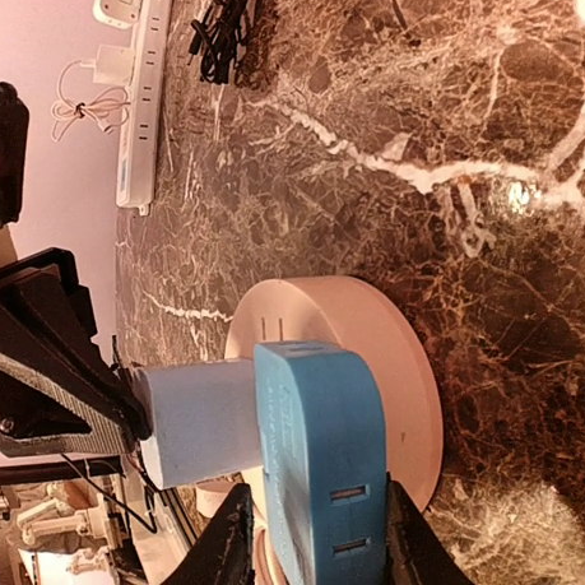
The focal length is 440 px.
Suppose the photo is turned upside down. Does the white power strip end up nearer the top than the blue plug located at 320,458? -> No
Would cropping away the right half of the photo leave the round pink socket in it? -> No
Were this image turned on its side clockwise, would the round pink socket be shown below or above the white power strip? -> Below
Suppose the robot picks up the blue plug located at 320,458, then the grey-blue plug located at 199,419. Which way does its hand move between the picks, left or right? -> Left
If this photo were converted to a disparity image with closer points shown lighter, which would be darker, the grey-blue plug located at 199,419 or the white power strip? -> The white power strip
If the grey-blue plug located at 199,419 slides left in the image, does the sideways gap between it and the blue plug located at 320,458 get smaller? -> No
